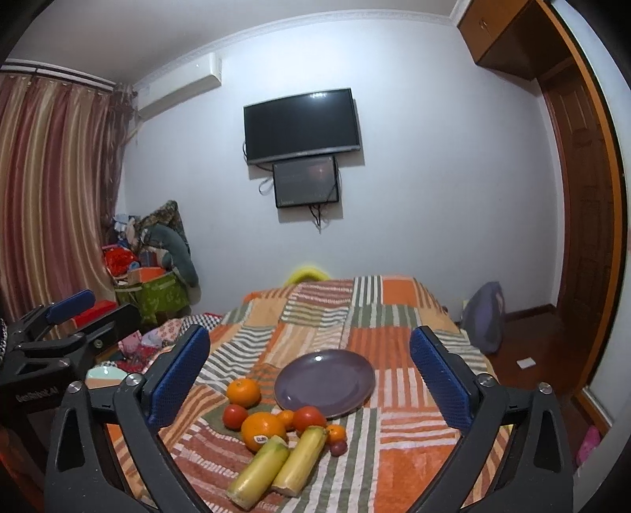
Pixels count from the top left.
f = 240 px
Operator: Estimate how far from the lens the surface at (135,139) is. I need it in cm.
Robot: 163.4 centimetres
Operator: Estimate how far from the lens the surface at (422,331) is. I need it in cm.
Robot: 10.7 centimetres
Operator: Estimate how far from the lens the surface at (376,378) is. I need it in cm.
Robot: 42.1 centimetres
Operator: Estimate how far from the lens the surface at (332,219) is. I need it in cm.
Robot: 150.9 centimetres
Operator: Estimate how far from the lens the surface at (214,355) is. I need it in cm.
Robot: 54.5 centimetres
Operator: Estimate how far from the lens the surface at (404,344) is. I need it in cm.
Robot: 53.0 centimetres
